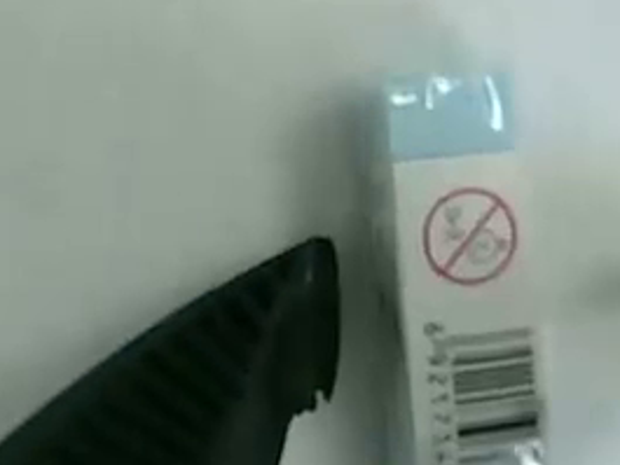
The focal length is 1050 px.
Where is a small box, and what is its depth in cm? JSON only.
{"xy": [455, 239], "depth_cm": 13.0}
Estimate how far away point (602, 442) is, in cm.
15.9
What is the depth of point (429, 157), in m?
0.130
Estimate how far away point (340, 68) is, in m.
0.147
